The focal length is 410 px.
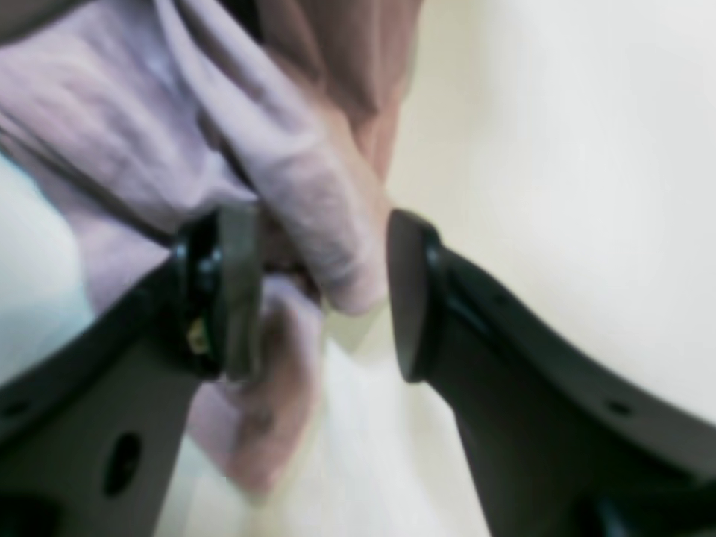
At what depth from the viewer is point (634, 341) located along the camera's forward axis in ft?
0.610

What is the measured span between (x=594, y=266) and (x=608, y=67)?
112mm

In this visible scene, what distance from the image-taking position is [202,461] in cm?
12.8

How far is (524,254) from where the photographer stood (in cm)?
18.2

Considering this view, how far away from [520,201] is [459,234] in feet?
0.116

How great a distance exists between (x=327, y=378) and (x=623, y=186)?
16.9 centimetres

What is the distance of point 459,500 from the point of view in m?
0.152

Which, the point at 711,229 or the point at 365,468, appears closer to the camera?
the point at 365,468

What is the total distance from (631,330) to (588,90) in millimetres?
120

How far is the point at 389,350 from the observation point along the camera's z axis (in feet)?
0.512

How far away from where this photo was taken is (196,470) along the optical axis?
12.9 cm

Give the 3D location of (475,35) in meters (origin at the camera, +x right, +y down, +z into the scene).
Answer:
(0.057, -0.114, 0.205)

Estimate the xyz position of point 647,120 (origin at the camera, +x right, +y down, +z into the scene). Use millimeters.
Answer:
(147, -76, 221)

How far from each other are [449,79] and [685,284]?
14.5 cm

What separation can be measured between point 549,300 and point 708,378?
0.083 m

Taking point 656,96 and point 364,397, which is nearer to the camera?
point 364,397

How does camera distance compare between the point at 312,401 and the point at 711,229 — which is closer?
the point at 312,401

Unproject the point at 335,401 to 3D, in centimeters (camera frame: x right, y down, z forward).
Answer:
(-0.8, 4.8, 14.6)

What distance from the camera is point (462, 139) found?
18.8cm

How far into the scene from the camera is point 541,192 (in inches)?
7.59

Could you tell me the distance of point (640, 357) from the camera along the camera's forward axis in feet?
0.605
